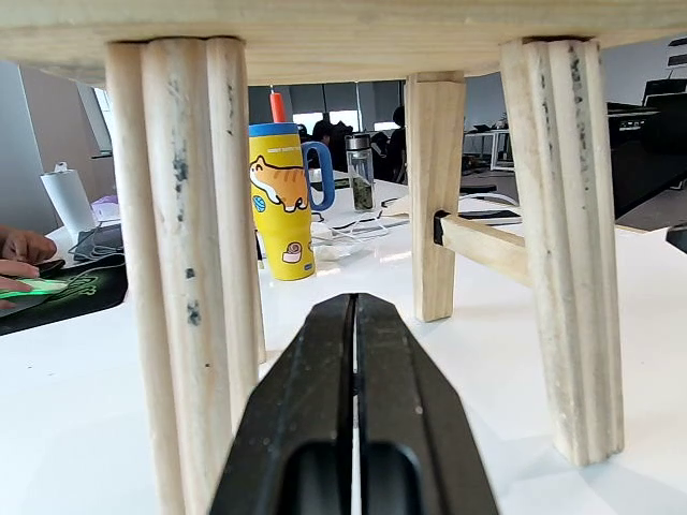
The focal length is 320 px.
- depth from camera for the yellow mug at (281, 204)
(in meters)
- About 0.429 m
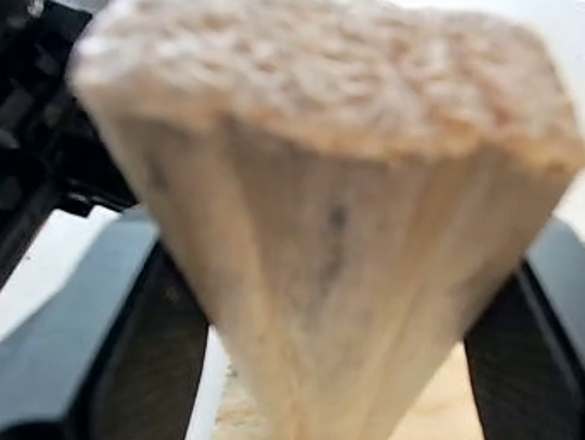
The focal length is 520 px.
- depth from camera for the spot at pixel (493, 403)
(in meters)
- About 0.074 m
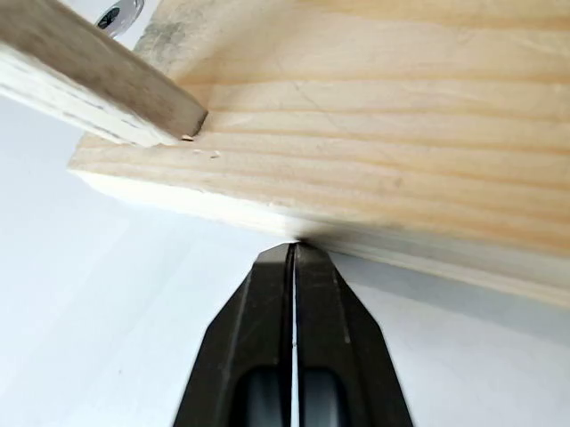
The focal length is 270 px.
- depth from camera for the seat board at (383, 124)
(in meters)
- About 0.065 m
